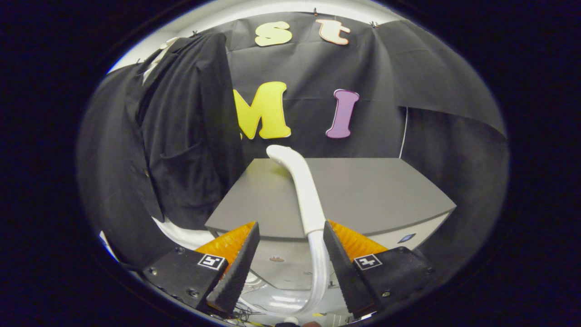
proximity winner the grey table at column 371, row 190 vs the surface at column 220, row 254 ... The surface at column 220, row 254
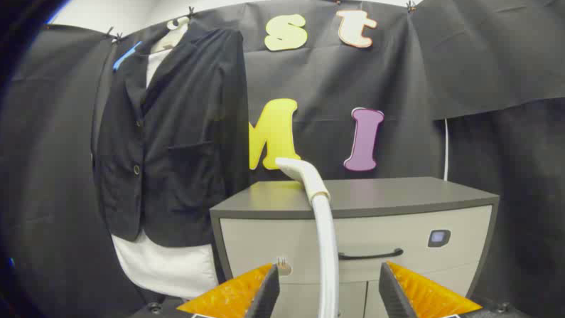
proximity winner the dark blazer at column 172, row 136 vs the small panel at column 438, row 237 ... The small panel
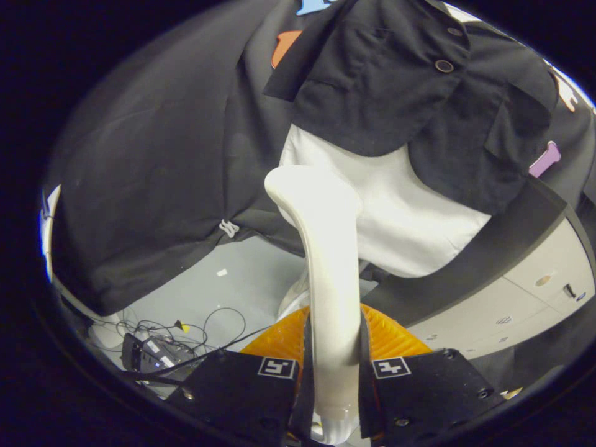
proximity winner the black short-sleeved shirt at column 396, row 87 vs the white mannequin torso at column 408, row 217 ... The black short-sleeved shirt
